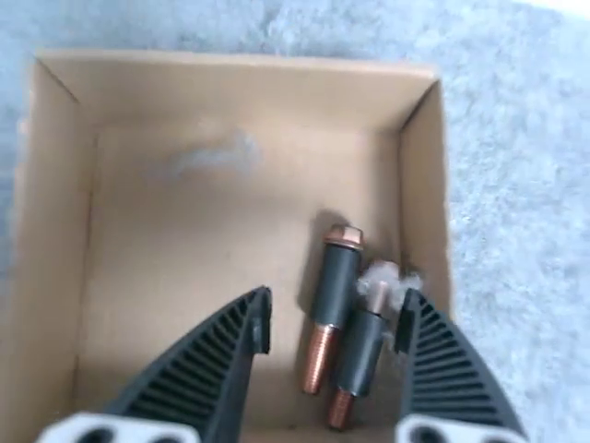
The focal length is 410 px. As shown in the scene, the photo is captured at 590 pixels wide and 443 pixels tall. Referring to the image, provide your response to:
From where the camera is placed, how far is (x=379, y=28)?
226 millimetres

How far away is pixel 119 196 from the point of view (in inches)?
7.77

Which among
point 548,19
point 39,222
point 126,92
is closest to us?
point 39,222

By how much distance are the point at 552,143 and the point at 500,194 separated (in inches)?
1.68

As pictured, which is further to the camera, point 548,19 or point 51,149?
point 548,19

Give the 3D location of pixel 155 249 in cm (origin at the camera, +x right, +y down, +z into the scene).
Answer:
(-7.1, 1.3, 19.4)

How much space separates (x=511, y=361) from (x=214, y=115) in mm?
184

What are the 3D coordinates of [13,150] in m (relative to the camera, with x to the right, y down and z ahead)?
(-0.142, -0.034, 0.201)

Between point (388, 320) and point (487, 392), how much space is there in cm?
9.9

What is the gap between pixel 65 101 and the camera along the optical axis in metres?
0.177

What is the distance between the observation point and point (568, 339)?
0.666ft

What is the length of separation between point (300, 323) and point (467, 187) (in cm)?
10.9

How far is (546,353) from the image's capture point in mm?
201

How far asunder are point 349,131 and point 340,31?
5.8cm

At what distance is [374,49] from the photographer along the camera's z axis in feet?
0.733

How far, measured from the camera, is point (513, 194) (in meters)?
0.214

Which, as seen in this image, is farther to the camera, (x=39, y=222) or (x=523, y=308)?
(x=523, y=308)

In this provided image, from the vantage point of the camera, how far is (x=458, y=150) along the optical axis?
21.6 cm

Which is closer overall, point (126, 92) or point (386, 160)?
point (126, 92)

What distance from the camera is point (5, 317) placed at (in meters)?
0.141

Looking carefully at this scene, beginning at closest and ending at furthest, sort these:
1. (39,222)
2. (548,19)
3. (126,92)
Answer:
(39,222), (126,92), (548,19)

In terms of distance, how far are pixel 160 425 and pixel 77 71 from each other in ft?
0.485

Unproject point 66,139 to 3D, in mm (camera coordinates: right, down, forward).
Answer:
(-103, -35, 178)
